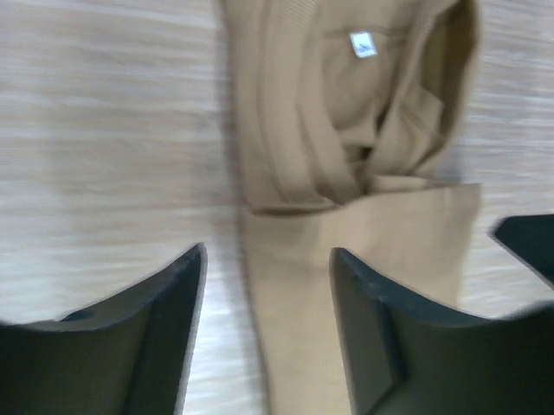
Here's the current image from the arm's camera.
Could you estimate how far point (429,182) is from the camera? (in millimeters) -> I'd say 227 millimeters.
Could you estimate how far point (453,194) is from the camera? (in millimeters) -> I'd say 235 millimeters.
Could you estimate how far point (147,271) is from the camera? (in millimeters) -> I'd say 197 millimeters.
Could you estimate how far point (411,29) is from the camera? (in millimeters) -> I'd say 220 millimeters.
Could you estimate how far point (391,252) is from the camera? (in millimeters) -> I'd say 219 millimeters.
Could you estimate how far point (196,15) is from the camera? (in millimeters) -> I'd say 185 millimeters.
